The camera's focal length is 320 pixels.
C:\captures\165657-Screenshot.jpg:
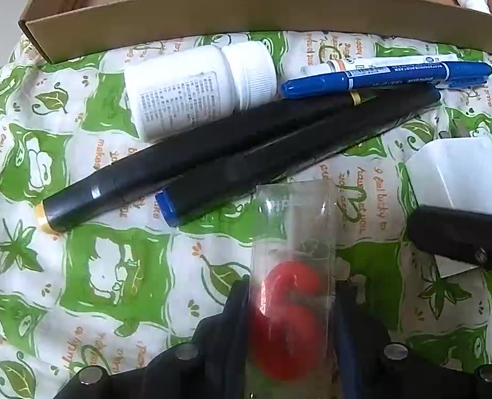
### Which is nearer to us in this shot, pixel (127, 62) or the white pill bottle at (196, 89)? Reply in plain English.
Going with the white pill bottle at (196, 89).

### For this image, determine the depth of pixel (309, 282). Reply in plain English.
Estimated at 102 millimetres.

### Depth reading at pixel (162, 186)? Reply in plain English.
About 121 millimetres.

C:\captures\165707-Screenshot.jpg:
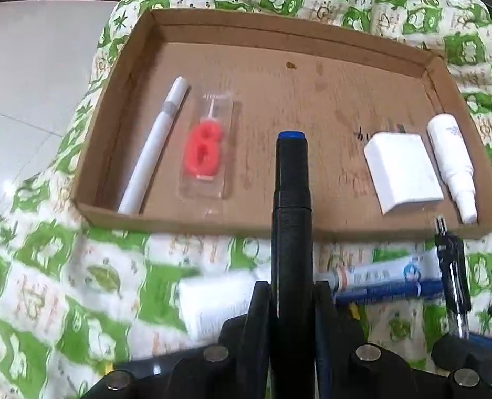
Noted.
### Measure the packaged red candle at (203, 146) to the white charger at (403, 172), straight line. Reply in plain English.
Somewhere around 137 millimetres.

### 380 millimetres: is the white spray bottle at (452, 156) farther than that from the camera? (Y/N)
N.

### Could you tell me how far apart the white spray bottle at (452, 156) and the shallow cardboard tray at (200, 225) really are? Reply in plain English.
It comes to 204 millimetres.

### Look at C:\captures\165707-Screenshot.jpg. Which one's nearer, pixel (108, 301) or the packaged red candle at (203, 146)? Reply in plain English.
Closer: pixel (108, 301)

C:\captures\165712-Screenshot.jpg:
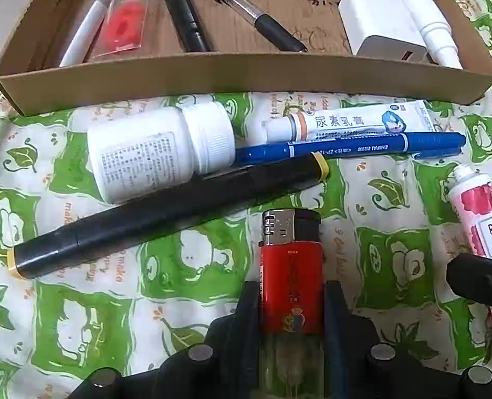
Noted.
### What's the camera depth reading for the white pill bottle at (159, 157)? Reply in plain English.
117 millimetres from the camera.

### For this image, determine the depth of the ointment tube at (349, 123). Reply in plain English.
Looks like 153 millimetres.

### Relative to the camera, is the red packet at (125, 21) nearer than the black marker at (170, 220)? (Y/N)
N.

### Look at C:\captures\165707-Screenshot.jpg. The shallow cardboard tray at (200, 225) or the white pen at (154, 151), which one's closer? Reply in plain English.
The shallow cardboard tray, it seems.

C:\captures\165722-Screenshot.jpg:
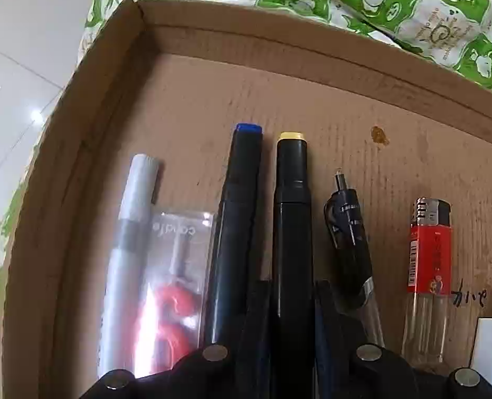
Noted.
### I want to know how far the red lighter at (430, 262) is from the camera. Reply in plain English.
Its depth is about 127 millimetres.

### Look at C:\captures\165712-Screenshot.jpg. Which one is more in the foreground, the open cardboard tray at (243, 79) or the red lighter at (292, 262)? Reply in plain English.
The red lighter is nearer the lens.

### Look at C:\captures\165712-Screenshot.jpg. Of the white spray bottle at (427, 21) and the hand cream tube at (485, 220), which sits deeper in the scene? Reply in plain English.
I think the white spray bottle.

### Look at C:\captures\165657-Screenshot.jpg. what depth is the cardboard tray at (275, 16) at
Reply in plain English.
That's 140 millimetres.

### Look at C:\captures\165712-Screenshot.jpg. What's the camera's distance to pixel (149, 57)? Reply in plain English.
Estimated at 129 millimetres.

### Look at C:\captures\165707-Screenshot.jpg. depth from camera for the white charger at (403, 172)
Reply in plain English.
I'd say 204 millimetres.

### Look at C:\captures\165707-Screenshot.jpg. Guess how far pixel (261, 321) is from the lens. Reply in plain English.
It's 94 millimetres away.

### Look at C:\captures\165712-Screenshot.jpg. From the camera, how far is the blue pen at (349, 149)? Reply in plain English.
Approximately 149 millimetres.

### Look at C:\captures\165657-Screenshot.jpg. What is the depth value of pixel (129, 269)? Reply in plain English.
Roughly 113 millimetres.

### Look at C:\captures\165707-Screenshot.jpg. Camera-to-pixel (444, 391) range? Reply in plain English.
58 millimetres or so.

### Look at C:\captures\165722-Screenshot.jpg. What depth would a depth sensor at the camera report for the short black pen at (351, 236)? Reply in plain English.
About 127 millimetres.

